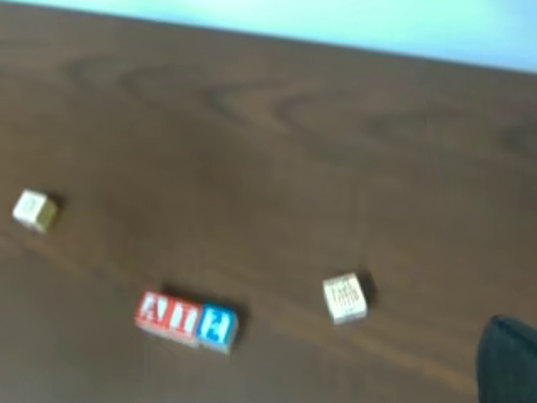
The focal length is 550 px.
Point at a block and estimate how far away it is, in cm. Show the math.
Location: (346, 299)
Edges: (339, 278), (351, 320)
Size in the image = √((351 - 339)² + (320 - 278)²) = 44 px
Physical size ≈ 3.7 cm
Depth = focal length × physical size / size in the image = 550 × 3.7 / 44 = 46.2 cm
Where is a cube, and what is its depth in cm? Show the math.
Location: (218, 324)
Edges: (212, 348), (223, 308)
Size in the image = √((223 - 212)² + (348 - 308)²) = 41 px
Physical size ≈ 3.7 cm
Depth = focal length × physical size / size in the image = 550 × 3.7 / 41 = 49.6 cm
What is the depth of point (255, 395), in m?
0.48
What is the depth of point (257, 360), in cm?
49.9
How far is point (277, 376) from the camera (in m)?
0.49
